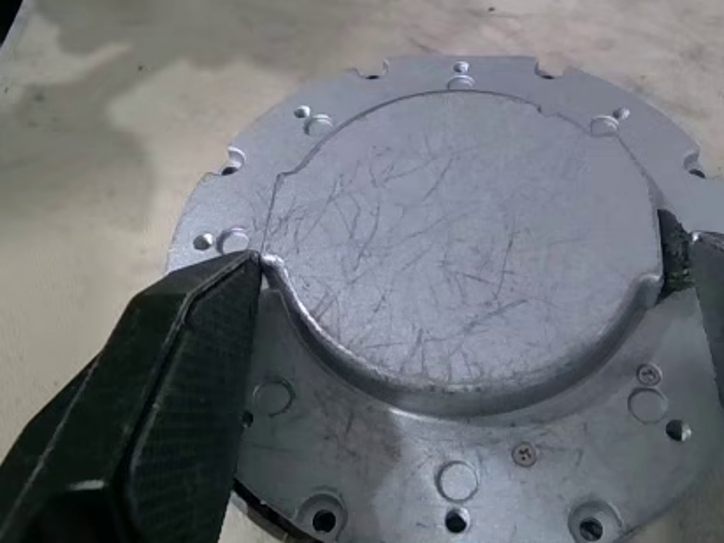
Q: Estimate depth: the surface at (238, 452). Report lengths in centimetres. Tell me briefly.
A: Roughly 9.2 centimeters.
Q: Checking: how far is the surface at (433, 403) from my camera right now (centimetres)? Tell me briefly.
A: Around 9.0 centimeters.
Q: is the camera less than 5.8 centimeters away from the surface at (440, 139)
Yes or no?
A: No.
Q: What depth does the camera see the surface at (322, 357) at (centimetres)? Answer in a sentence.
A: It's 9.8 centimeters away.
Q: how far away is the surface at (324, 195) from the camera in this shot
Report lengths in centimetres. Tell me briefly.
A: 10.9 centimeters, roughly.
